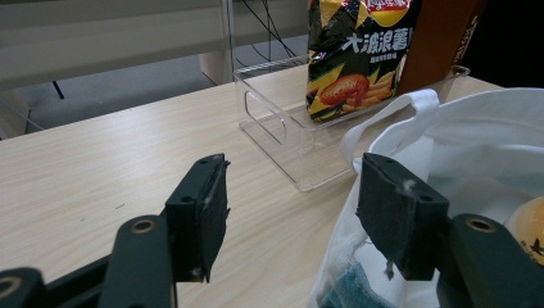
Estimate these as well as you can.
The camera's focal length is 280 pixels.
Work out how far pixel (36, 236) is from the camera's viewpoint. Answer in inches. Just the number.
9.7
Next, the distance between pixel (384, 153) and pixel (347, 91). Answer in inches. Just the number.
7.5
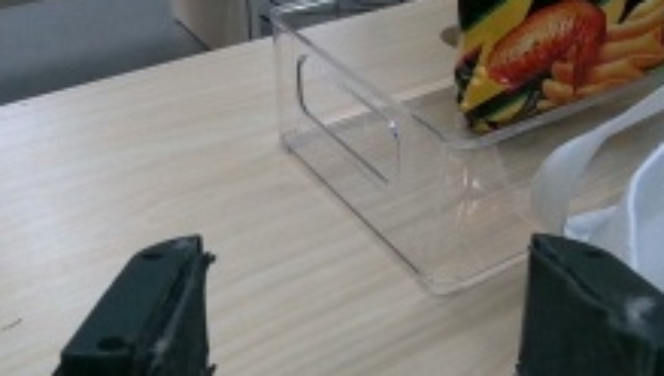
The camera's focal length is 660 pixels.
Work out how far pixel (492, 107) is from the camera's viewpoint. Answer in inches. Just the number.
14.4
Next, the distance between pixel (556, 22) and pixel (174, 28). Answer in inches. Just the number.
77.5
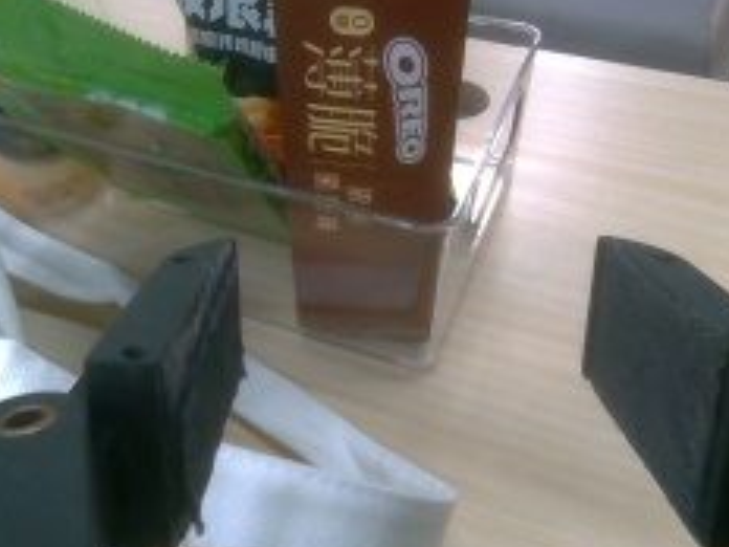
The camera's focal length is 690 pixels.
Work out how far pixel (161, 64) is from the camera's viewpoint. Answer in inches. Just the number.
7.2
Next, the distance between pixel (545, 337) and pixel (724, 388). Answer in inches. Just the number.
8.5
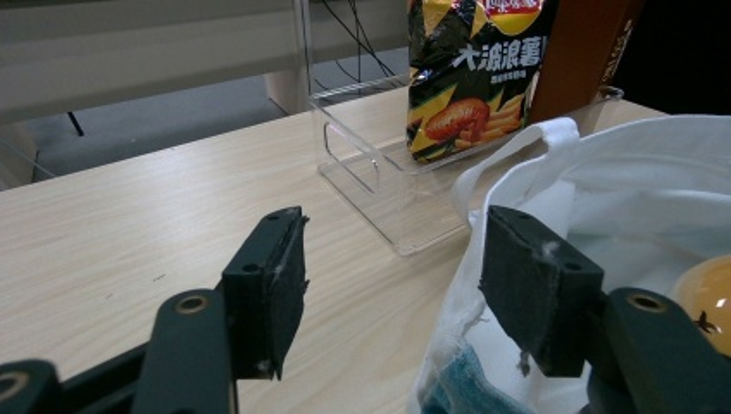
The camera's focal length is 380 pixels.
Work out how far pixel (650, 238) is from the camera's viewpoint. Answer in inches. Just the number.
10.3
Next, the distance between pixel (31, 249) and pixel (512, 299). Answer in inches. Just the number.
14.6
